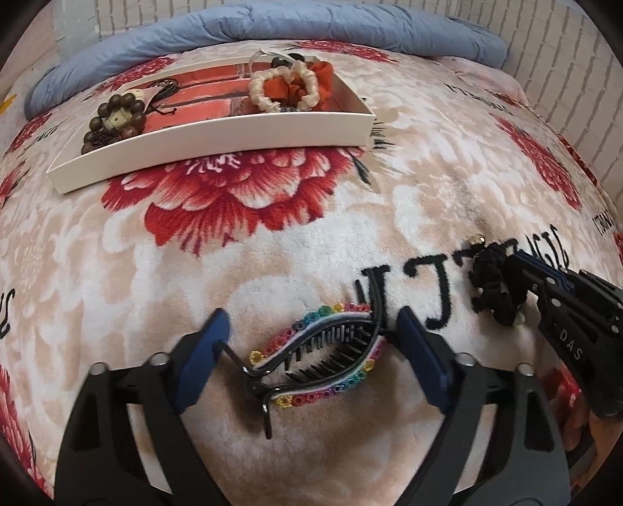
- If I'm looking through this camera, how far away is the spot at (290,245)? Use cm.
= 14.3
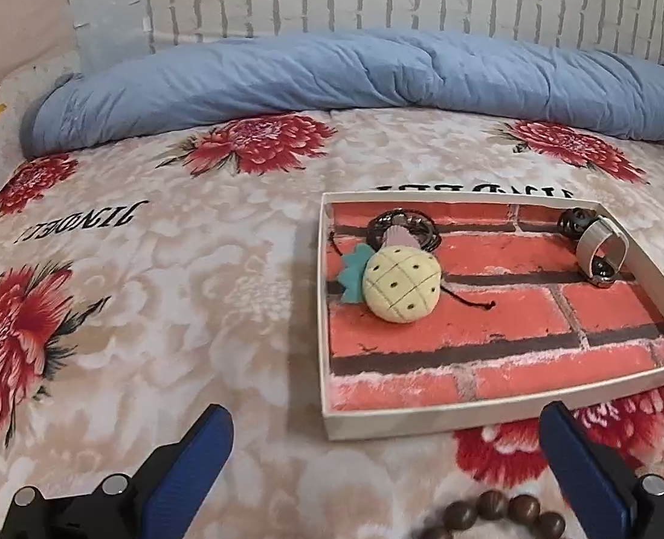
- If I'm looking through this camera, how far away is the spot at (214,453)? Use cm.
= 9.7
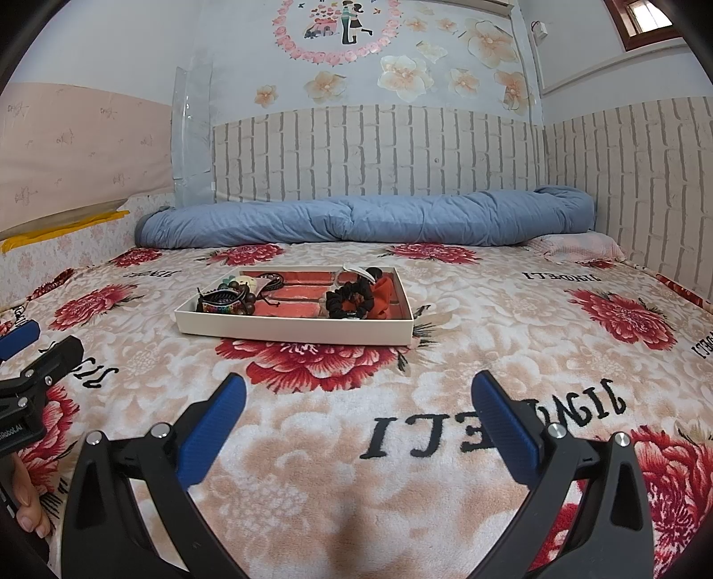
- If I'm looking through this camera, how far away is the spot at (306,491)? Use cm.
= 14.3
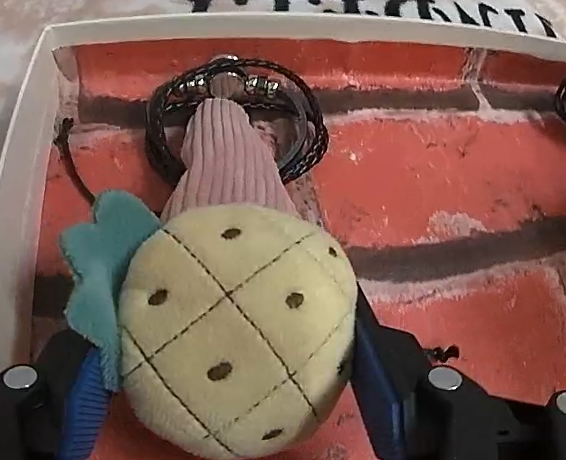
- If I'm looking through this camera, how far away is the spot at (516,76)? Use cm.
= 22.1
